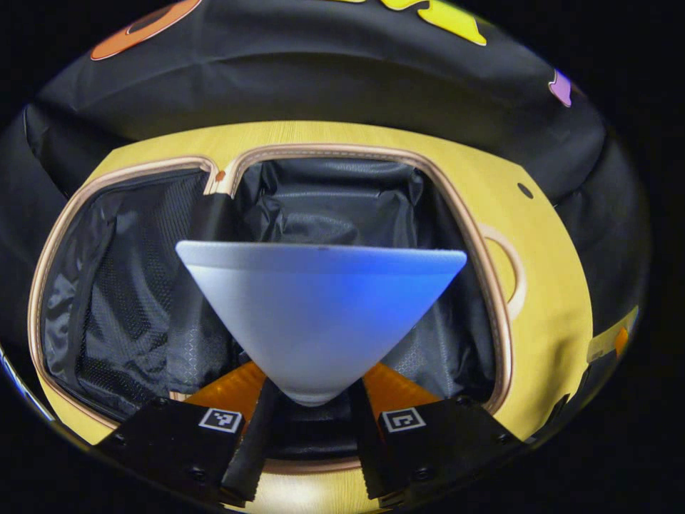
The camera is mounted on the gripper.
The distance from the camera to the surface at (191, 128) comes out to 30.7 cm.
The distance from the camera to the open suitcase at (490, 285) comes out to 14.8 cm.
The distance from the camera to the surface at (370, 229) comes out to 24.3 cm.
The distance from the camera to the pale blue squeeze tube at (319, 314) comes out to 5.6 cm.
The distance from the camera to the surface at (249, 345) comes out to 6.7 cm.
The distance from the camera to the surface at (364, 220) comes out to 24.8 cm.
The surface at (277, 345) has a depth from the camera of 6.5 cm.
